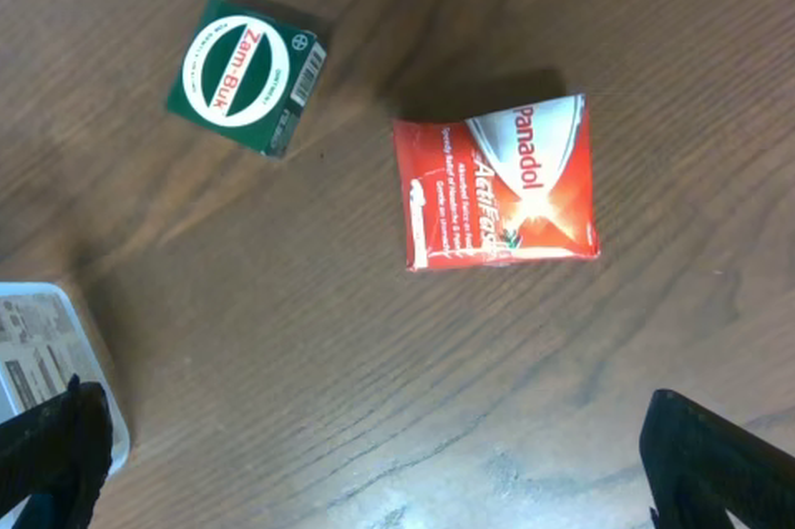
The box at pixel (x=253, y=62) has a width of 64 millimetres.
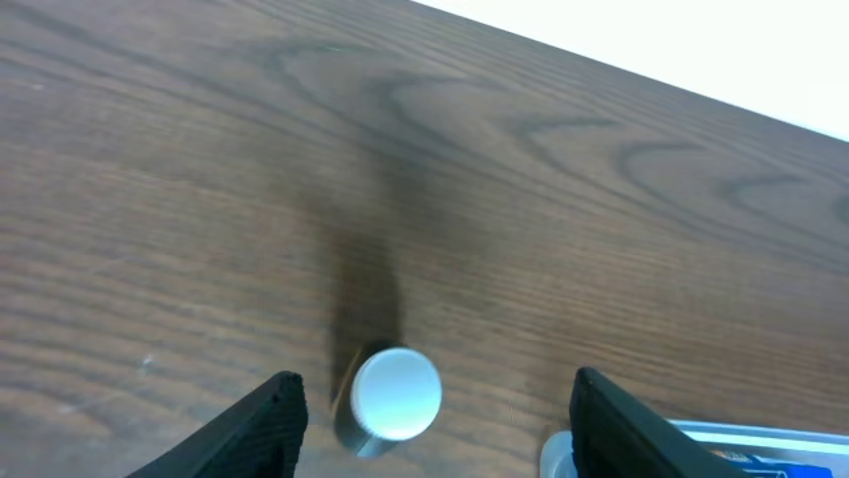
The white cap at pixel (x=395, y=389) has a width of 30 millimetres.
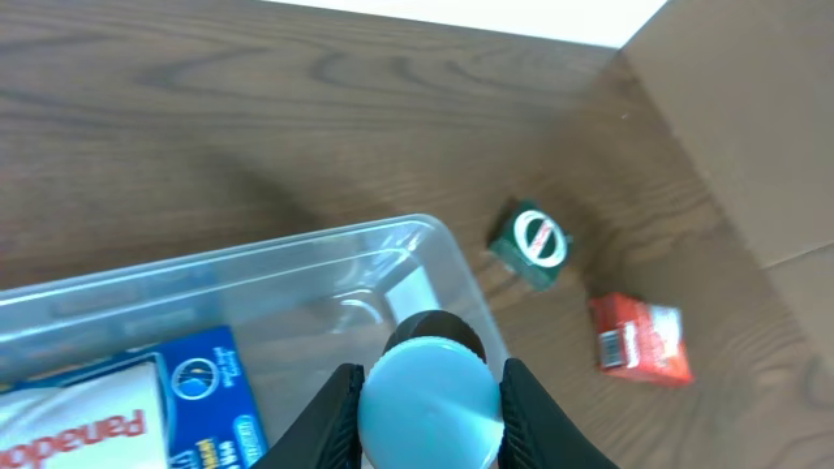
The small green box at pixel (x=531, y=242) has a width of 65 millimetres.
